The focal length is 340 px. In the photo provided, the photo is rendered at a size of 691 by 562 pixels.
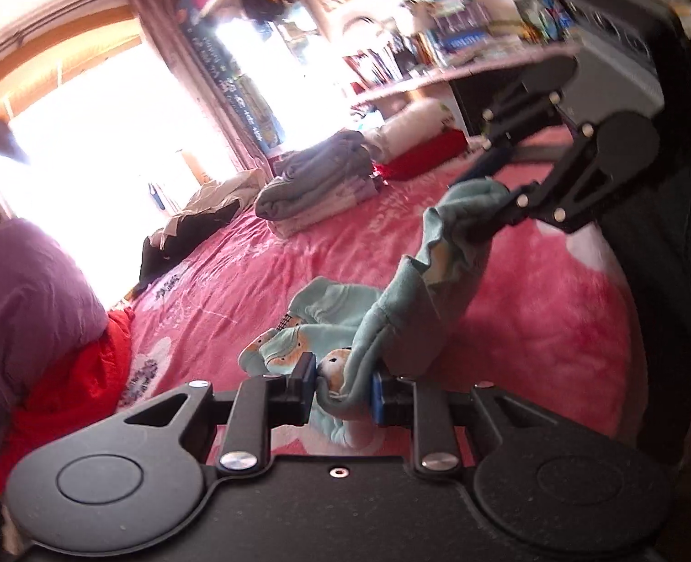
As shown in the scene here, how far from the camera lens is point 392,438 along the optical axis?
0.839ft

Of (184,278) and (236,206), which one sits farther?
(236,206)

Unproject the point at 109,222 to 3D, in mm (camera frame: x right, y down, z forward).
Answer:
(-2354, -594, 2784)

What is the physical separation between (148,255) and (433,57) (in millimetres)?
1572

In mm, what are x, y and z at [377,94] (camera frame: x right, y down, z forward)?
(153, -878, 1438)

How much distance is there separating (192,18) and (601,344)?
2.727 metres

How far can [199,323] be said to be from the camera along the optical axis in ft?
1.887

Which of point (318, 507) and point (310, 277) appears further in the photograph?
point (310, 277)

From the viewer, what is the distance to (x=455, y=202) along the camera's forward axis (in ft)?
0.649

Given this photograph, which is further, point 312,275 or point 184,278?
point 184,278

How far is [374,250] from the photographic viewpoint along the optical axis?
20.05 inches

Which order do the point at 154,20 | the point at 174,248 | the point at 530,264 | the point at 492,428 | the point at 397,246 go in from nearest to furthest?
the point at 492,428 → the point at 530,264 → the point at 397,246 → the point at 174,248 → the point at 154,20

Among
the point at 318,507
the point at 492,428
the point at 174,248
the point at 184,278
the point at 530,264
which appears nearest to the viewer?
the point at 318,507

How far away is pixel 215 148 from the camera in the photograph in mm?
2241

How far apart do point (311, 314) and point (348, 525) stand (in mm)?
369

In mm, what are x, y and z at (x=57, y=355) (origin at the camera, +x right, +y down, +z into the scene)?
(-535, 138, 453)

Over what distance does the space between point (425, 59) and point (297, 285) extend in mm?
1480

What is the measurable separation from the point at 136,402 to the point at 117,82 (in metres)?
3.645

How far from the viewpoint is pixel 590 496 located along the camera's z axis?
0.134 ft

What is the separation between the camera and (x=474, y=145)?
2.205 feet

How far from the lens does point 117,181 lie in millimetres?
2791

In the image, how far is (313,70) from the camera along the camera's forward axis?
1734mm

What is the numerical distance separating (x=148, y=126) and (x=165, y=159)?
1.395ft
